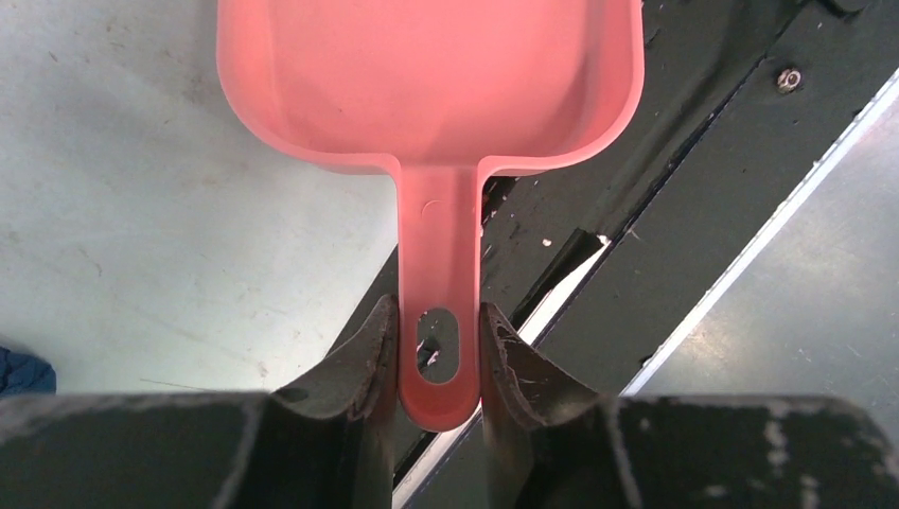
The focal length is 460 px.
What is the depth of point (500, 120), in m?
0.167
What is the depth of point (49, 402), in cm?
3.5
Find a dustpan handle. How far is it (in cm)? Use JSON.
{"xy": [438, 191], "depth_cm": 13.3}
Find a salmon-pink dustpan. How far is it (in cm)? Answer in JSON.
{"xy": [441, 92], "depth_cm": 16.6}
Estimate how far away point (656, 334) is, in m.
0.240
